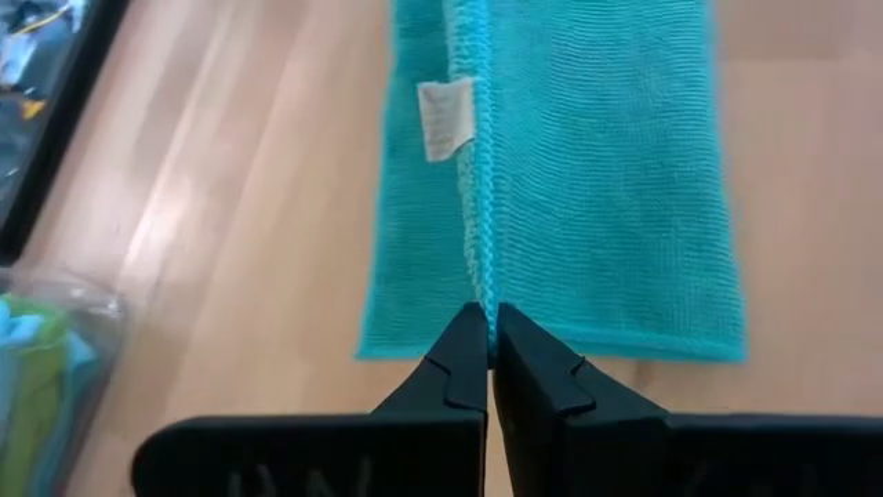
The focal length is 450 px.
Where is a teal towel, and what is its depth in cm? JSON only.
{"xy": [566, 222], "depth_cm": 17.2}
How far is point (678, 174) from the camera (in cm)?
16.6
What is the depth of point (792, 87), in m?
0.160
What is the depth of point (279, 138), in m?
0.273
